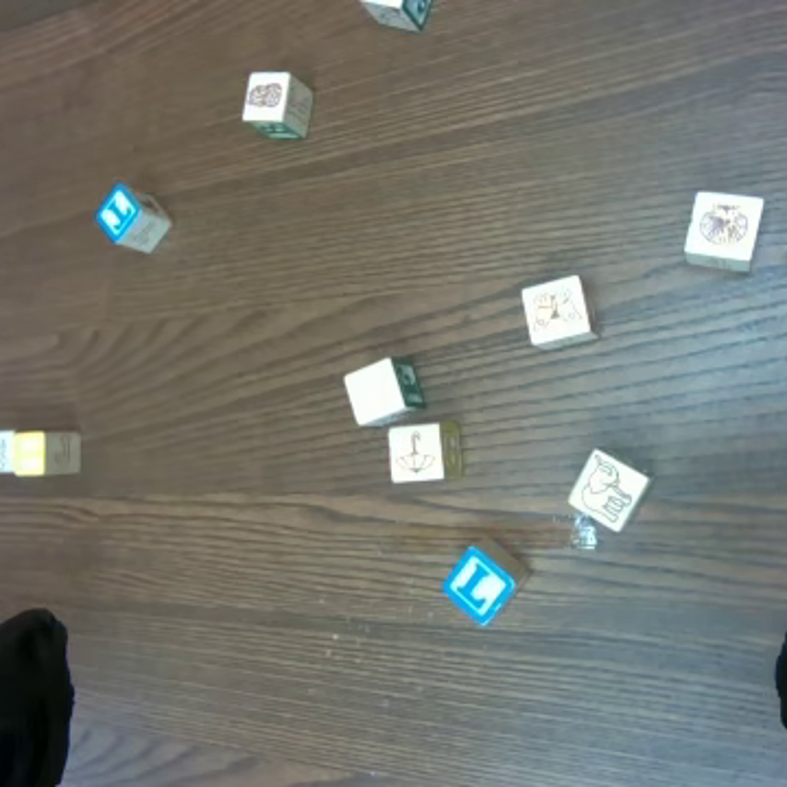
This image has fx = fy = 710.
> In an unaltered print of this photo, which half, left or right, should you tell a friend to check for the white cube near 722,237?
right
> Looking at this photo's reflection in a mirror, which side of the picture is the white cube near 722,237 on, right or left?
left
